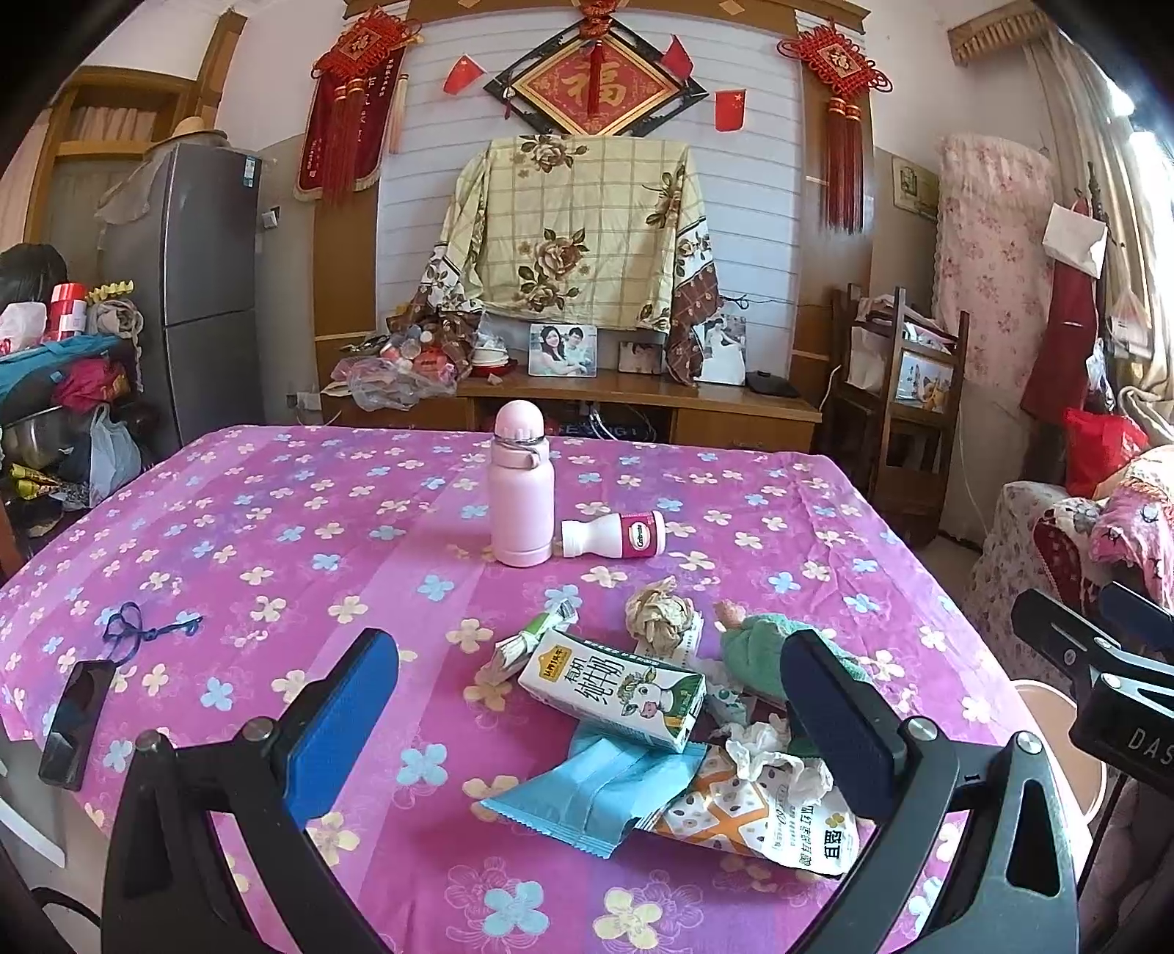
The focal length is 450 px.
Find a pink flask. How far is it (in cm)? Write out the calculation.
Location: (519, 455)
Opposite edges: (519, 400), (522, 566)
Size in pixels = √((522 − 519)² + (566 − 400)²) = 166 px
Physical size ≈ 17.2 cm
Depth = focal length × physical size / size in pixels = 450 × 17.2 / 166 = 46.6 cm
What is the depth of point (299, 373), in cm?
177.6
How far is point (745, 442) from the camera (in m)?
1.533
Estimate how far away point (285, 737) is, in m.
0.061
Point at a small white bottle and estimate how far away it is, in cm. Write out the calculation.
Location: (617, 534)
Opposite edges: (562, 541), (665, 532)
Size in pixels = √((665 − 562)² + (541 − 532)²) = 103 px
Physical size ≈ 11.0 cm
Depth = focal length × physical size / size in pixels = 450 × 11.0 / 103 = 48.1 cm
